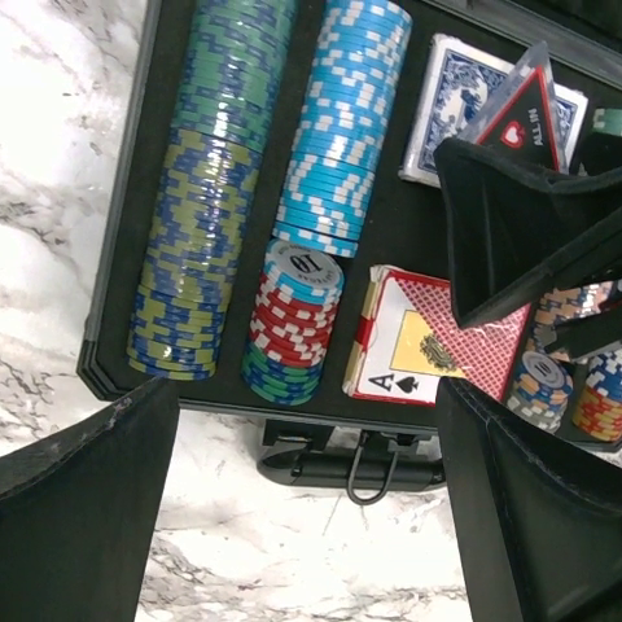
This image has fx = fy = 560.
Input: Is the red deck near column 430, row 357 less than 6cm from where the fingers end?
1. Yes
2. No
Output: 2.
